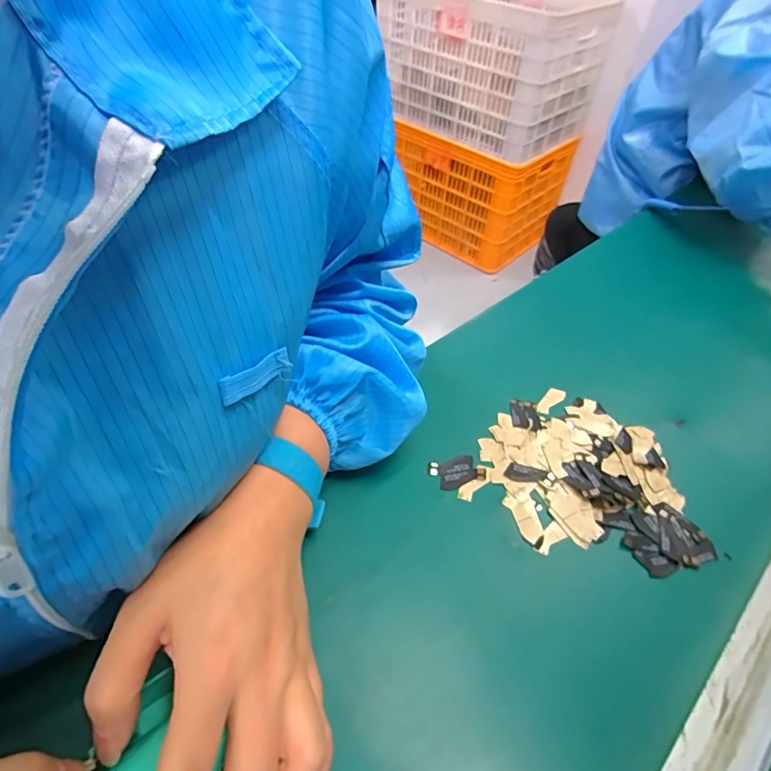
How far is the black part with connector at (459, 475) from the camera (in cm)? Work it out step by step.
Opposite edges: (428, 467), (484, 474)
Real span ≈ 4.3 cm
Span in pixels = √((484 - 428)² + (474 - 467)²) = 56 px
Focal length ≈ 490 px
Depth = focal length × real span / span in pixels = 490 × 4.3 / 56 = 37.6 cm
